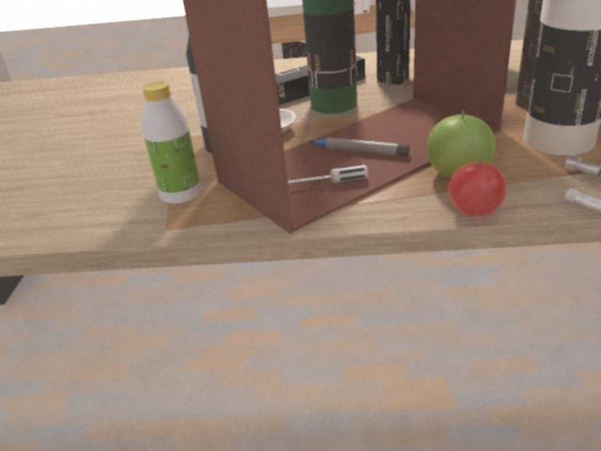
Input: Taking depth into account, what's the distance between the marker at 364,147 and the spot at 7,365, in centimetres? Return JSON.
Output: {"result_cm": 139.0}
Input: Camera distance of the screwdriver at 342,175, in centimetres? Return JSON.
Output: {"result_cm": 68.4}
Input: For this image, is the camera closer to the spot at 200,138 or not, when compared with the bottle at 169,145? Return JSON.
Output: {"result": false}
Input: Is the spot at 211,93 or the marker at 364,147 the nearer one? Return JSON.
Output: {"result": "spot at 211,93"}
